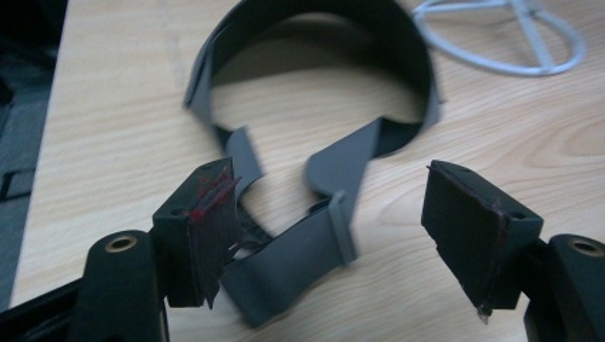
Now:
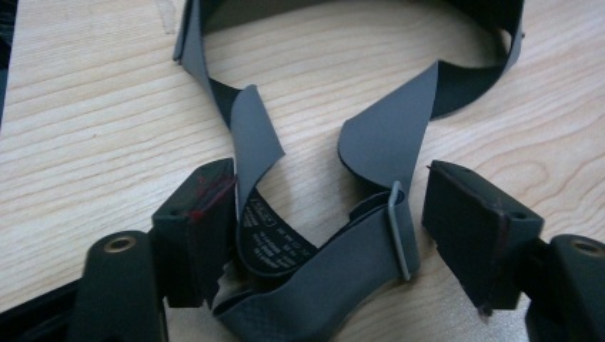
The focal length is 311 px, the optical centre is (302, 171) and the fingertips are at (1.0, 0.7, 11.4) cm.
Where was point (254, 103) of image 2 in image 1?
[246, 138]
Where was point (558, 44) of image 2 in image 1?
[471, 110]
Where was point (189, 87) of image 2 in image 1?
[193, 126]
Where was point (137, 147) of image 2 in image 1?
[151, 168]
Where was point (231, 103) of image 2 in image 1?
[227, 138]
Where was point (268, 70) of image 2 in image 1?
[257, 116]
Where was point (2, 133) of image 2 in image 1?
[41, 154]
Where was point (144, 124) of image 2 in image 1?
[157, 152]
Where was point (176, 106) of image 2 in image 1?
[183, 139]
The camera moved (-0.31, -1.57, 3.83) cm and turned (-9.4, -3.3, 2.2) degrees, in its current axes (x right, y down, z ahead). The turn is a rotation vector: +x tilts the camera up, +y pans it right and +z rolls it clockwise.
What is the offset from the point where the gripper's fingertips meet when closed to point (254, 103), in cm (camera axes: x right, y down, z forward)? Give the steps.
In image 1: (246, 138)
Lens distortion: small
Corrected for the turn = (246, 138) rotated by (9.4, 3.3, -2.2) degrees = (261, 87)
Shift in y = 87 - 103 = -16 px
Pixels from centre = 87 - 171 = -84 px
Depth = (focal length * move down - pixels from centre * move ahead) / shift = (311 * (-1.57) - (-84) * 3.83) / (-16) = (-488.27 - (-321.72)) / (-16) = -166.55 / (-16) = 10.4 cm
Right of the camera = (x - centre x) * depth / focal length = (254 - 302) * 10.4 / 311 = -1.6 cm
Down from the camera = (y - centre y) * depth / focal length = (103 - 171) * 10.4 / 311 = -2.3 cm
Offset = (right, down, depth) - fingertips = (-1.6, -2.3, 10.4) - (1.0, 0.7, 11.4) = (-2.6, -3.0, -1.0) cm
Between the fingers? no
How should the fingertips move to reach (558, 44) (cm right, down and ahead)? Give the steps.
In image 1: (471, 110)
Lens distortion: small
Corrected for the turn = (471, 110) rotated by (9.4, 3.3, -2.2) degrees = (501, 44)
Shift in x = 501 - 558 = -57 px
Pixels from centre = 501 - 302 = 199 px
Depth = (focal length * move right - pixels from centre * move ahead) / shift = (311 * (-0.31) - 199 * 3.83) / (-57) = (-96.41 - 762.17) / (-57) = -858.58 / (-57) = 15.1 cm
Right of the camera ~ 12.6 cm
Down from the camera ~ -6.2 cm
Offset = (right, down, depth) - fingertips = (12.6, -6.2, 15.1) - (1.0, 0.7, 11.4) = (11.6, -6.9, 3.7) cm
Between the fingers? no
